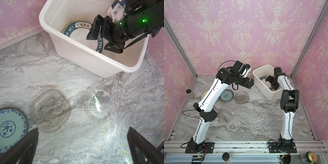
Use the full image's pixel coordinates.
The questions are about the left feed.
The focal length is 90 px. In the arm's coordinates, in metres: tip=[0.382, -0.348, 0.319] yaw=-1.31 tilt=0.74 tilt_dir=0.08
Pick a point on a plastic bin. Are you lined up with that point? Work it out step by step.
Plastic bin: pixel (80, 59)
Where the gripper would land if lowered vertically: (69, 113)
Gap right in the picture ≈ 0.030 m
Gap up in the picture ≈ 0.187 m
Picture right, in the arm's axes = (cos(yaw), sin(yaw)) = (cos(-1.31), sin(-1.31)) = (0.258, -0.966)
Picture up, in the arm's axes = (-sin(yaw), cos(yaw)) = (0.966, 0.258)
Move = gap right * picture right + gap up * picture up = 0.030 * (0.258, -0.966) + 0.187 * (0.966, 0.258) = (0.188, 0.019) m
Goal = tip + move = (0.382, -0.348) + (0.188, 0.019) = (0.570, -0.329) m
Length of the move = sqrt(0.188^2 + 0.019^2) = 0.189 m
Lined up (within 0.02 m)? 0.189 >= 0.02, so no
